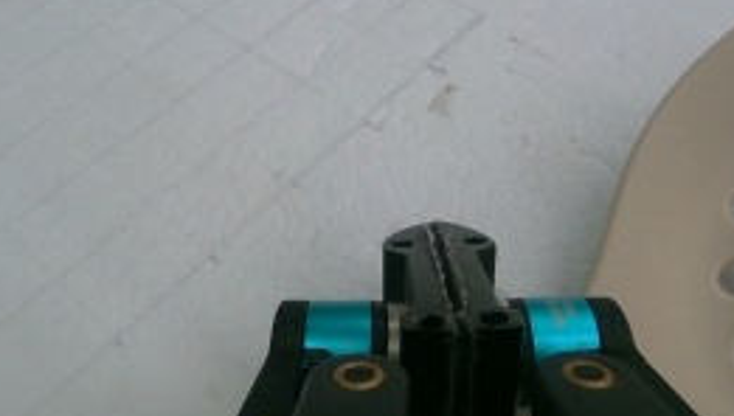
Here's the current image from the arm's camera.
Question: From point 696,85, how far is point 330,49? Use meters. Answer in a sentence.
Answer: It comes to 0.089 metres.

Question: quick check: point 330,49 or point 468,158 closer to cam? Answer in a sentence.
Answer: I'd say point 468,158.

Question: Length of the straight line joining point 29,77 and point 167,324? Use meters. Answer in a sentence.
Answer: It's about 0.083 metres.

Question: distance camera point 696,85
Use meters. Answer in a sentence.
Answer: It's about 0.095 metres away.

